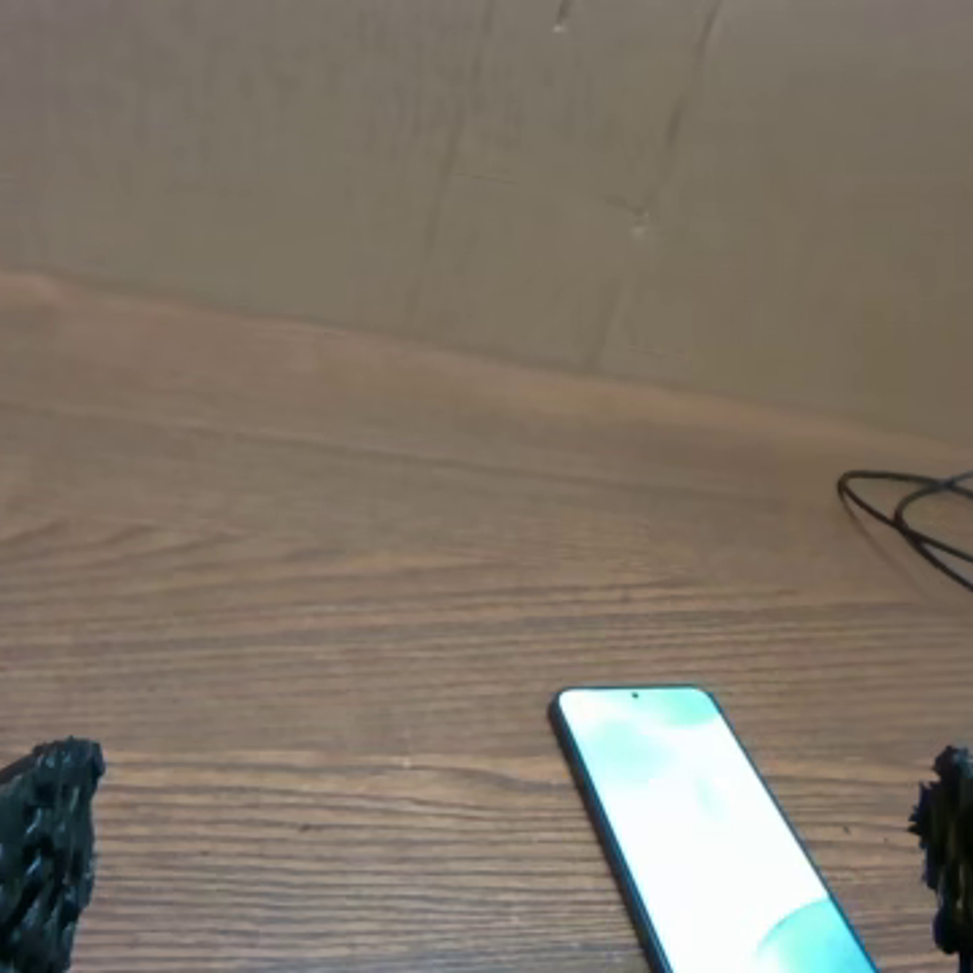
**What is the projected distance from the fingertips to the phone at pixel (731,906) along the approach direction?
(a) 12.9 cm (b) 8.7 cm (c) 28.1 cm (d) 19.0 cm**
a

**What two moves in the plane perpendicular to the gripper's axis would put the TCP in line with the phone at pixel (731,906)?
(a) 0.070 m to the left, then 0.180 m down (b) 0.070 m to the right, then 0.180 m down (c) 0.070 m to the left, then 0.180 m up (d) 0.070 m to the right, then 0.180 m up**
b

